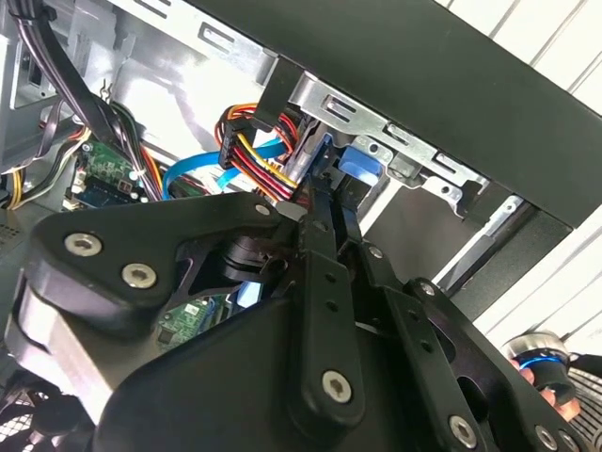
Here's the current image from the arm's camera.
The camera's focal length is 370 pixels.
Q1. How far do you reckon the spot at (499, 403) is from the spot at (156, 18) (cm)? No need to be exact.
A1. Roughly 15 cm.

Q2. What's the depth to the spot at (37, 121) (cm)? No need to be exact.
A2. Roughly 24 cm.

Q3. Estimate depth: the spot at (499, 403). I need it in cm. No need to be exact.
A3. Roughly 9 cm.

Q4. Which one is closer up, the spot at (166, 270) or the spot at (202, 75)?
A4. The spot at (166, 270).

